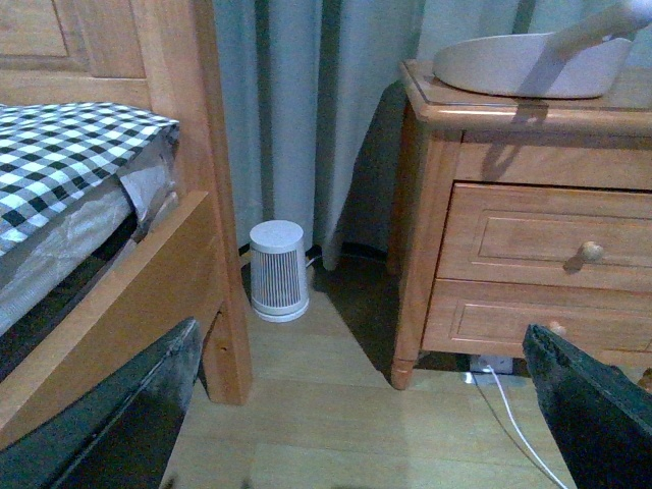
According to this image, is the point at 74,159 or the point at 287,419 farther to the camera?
the point at 287,419

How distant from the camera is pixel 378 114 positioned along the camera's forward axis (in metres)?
0.84

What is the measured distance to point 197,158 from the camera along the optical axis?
45.2 cm

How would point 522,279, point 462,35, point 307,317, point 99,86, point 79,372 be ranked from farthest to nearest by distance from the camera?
point 307,317
point 462,35
point 522,279
point 99,86
point 79,372

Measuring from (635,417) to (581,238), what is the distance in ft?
1.70

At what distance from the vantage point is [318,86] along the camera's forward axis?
2.661ft

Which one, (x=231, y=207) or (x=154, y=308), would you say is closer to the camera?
(x=154, y=308)

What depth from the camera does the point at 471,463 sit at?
620 mm

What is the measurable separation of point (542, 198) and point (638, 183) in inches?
4.07

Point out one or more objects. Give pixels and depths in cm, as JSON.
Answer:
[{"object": "checked sheet", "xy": [61, 153], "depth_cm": 30.5}]

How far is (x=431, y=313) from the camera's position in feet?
1.99

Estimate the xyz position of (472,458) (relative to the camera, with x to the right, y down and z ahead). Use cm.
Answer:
(22.7, 32.4, 62.5)

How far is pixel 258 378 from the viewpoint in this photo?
75.3cm

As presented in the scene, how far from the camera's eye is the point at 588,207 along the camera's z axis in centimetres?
49.0

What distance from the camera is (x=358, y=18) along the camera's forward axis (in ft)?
2.36

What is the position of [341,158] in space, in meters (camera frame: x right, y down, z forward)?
(0.033, -0.188, 0.835)

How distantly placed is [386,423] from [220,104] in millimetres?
555
